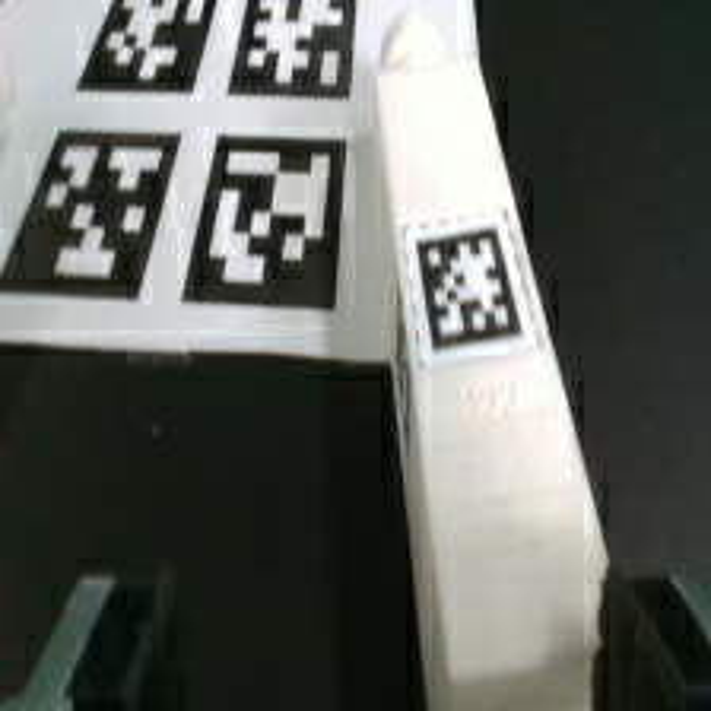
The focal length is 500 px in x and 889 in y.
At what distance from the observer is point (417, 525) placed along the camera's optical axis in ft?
0.352

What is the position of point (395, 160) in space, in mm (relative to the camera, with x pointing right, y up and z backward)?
(9, 28, -132)

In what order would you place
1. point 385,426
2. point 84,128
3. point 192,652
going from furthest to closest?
point 84,128 → point 385,426 → point 192,652

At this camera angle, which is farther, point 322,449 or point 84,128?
point 84,128

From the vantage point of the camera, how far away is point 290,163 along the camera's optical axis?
179 millimetres

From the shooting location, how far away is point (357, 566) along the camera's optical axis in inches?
4.77

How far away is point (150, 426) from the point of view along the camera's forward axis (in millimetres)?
138

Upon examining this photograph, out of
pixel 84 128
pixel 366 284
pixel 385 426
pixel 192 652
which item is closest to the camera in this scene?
pixel 192 652

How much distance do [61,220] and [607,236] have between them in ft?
0.592

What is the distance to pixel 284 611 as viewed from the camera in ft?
0.385

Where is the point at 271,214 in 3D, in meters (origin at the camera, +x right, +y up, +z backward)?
(-0.030, 0.026, -0.169)

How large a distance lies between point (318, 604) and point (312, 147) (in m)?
0.099

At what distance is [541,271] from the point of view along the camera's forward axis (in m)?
0.156

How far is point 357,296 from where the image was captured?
15.4 centimetres

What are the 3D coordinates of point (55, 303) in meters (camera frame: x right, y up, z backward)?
(-0.095, 0.008, -0.156)

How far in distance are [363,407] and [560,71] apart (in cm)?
11.8

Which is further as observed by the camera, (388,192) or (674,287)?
(674,287)

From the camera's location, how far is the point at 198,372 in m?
0.145

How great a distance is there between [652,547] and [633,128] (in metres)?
0.097

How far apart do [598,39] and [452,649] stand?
175 millimetres

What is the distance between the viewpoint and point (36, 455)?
0.135 metres

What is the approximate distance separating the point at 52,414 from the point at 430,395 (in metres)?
0.107
